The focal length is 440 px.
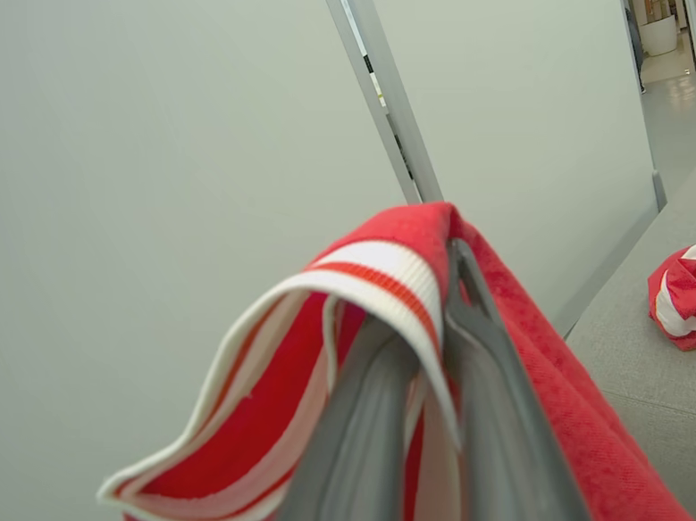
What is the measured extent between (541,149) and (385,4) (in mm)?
501

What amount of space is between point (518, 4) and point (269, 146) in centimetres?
68.5

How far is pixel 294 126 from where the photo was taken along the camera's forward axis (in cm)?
62.7

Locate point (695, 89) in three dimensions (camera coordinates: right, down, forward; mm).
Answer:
(2713, -1339, 2901)

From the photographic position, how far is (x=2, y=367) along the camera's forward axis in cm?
48.1

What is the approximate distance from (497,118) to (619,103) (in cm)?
58.9

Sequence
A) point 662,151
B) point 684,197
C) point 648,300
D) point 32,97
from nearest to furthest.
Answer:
point 32,97
point 648,300
point 684,197
point 662,151

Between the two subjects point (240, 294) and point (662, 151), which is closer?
point (240, 294)

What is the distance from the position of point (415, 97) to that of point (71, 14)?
492 millimetres

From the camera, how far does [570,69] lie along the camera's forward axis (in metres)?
1.000

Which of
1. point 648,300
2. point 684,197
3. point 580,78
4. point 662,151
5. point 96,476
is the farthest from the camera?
point 662,151

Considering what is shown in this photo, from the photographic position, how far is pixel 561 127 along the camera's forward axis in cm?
99.2

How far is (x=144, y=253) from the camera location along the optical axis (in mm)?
542

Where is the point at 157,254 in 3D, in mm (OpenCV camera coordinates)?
(-220, -8, 550)

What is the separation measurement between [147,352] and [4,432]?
145 millimetres

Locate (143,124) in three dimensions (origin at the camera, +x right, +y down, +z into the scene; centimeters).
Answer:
(-23.1, -15.6, 52.3)

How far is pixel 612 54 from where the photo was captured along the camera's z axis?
1112mm

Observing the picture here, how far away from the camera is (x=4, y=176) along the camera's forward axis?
0.463 metres

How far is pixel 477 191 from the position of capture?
846 mm

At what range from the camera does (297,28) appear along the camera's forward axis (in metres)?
0.612

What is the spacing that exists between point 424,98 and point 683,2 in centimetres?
392.7

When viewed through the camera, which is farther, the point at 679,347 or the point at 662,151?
the point at 662,151

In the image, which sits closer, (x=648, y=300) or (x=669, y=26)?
(x=648, y=300)
